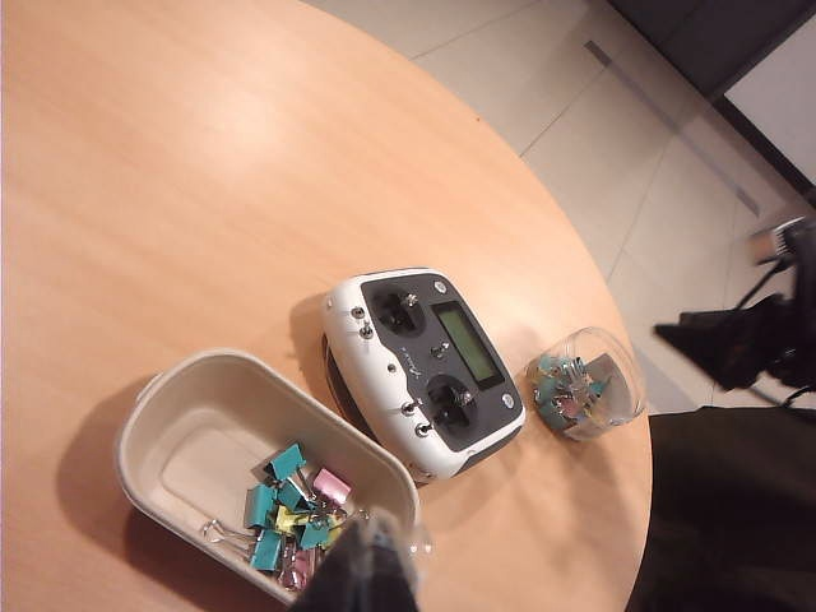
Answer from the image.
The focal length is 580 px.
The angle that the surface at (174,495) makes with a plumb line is 85°.
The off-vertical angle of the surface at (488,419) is 80°.
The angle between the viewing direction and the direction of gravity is 46°.
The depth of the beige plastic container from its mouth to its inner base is 4.9 cm.
